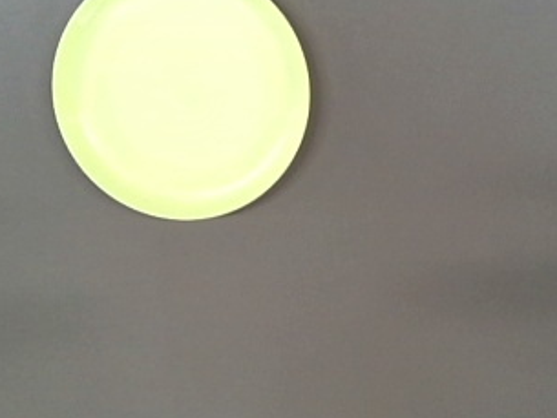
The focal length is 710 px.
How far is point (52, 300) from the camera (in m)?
0.558
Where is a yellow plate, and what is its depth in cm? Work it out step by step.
Pixel: (181, 77)
Opposite edges: (53, 91), (309, 91)
Apparent size = 309 - 53 = 256 px
Real size ≈ 18.4 cm
Depth = focal length × real size / apparent size = 710 × 18.4 / 256 = 51.0 cm
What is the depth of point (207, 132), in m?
0.522
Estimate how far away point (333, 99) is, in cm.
51.8
